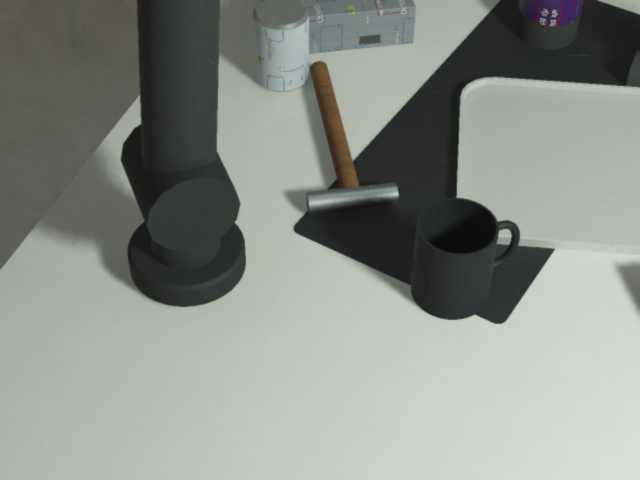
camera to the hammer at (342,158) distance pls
1.49 meters
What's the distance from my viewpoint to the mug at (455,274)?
1.29 meters
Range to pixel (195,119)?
1.20 meters
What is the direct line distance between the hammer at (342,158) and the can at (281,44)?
0.19 meters
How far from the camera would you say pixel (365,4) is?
1.66 meters
